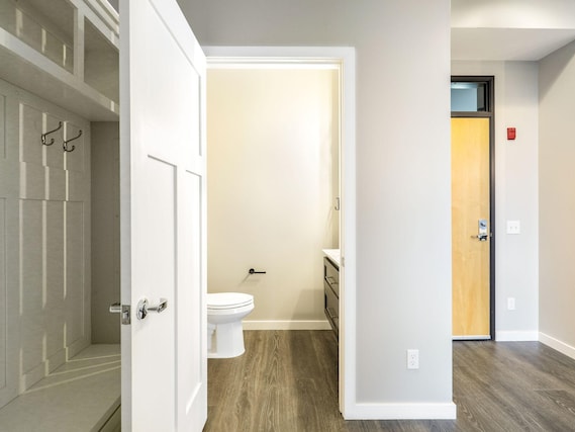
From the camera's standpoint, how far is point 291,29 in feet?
6.65

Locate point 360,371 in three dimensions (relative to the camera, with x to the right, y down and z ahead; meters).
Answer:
(0.42, 0.90, 2.04)

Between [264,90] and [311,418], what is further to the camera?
[264,90]

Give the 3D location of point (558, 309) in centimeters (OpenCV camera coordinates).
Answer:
(229, 79, 301)

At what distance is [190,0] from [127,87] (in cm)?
132

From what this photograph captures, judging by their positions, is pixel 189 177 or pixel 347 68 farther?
pixel 347 68

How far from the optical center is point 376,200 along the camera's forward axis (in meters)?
2.05

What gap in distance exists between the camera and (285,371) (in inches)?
102

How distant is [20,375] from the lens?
1.42m

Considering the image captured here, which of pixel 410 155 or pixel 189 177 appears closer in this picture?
pixel 189 177

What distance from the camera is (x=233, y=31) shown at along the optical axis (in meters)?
2.01

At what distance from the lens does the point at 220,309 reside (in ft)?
8.84

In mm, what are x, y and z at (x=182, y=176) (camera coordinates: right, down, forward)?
(-453, -169, 1513)

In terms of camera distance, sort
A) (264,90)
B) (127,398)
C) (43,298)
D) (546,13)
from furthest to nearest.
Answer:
(264,90), (546,13), (43,298), (127,398)

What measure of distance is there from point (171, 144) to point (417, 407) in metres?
1.94

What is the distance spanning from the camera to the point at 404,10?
2.02 meters

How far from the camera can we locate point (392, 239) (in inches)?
80.8

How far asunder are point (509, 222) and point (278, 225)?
2.13 m

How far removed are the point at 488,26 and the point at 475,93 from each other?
0.81 metres

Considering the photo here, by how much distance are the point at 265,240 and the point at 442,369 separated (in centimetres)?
199

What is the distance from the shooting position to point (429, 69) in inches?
80.1

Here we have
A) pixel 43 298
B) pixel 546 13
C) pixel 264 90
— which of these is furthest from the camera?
pixel 264 90

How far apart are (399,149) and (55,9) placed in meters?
1.78
